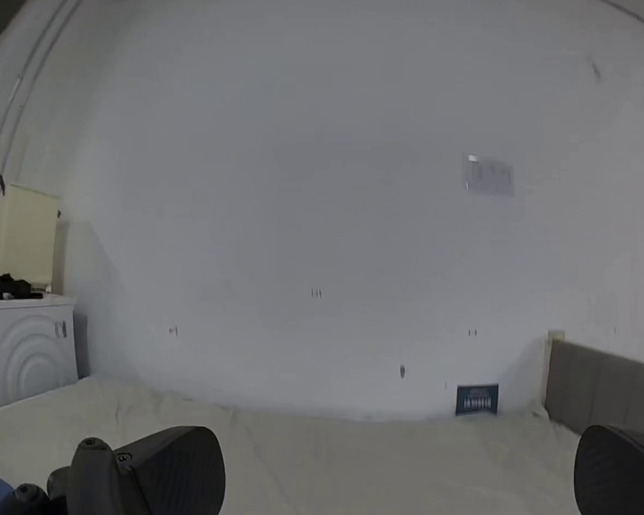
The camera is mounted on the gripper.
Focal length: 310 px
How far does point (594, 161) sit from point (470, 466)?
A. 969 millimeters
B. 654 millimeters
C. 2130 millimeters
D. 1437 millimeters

D. 1437 millimeters

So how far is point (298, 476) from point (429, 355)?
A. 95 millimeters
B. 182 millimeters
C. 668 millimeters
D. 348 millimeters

C. 668 millimeters

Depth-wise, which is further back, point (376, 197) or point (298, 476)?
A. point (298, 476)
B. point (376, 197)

B. point (376, 197)

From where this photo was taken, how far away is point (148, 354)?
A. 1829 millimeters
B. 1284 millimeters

B. 1284 millimeters

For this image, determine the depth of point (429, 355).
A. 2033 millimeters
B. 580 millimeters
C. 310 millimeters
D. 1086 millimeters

D. 1086 millimeters

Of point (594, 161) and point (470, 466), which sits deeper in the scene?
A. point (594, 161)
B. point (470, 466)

A. point (594, 161)

